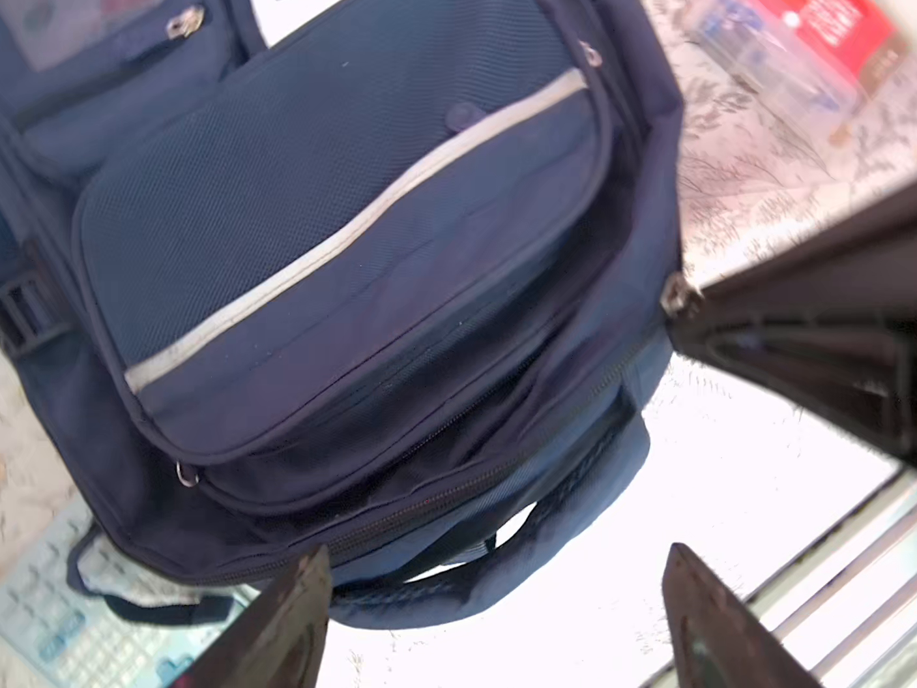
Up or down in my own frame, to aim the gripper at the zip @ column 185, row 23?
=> The gripper should go up.
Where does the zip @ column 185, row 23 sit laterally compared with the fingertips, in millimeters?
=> Best guess: 158 mm to the left.
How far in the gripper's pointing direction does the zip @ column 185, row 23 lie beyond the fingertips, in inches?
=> 8.0 in ahead.
